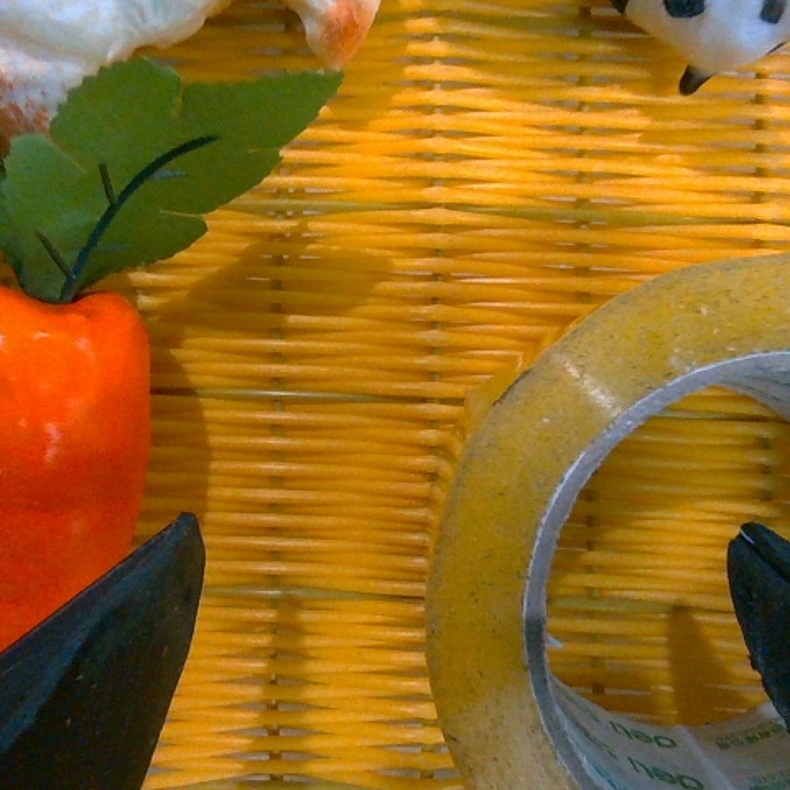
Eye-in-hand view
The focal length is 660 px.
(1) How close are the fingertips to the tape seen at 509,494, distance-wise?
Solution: The tape seen at 509,494 is 1.3 cm away.
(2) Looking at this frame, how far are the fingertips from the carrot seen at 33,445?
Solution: Distance is 7.3 cm.
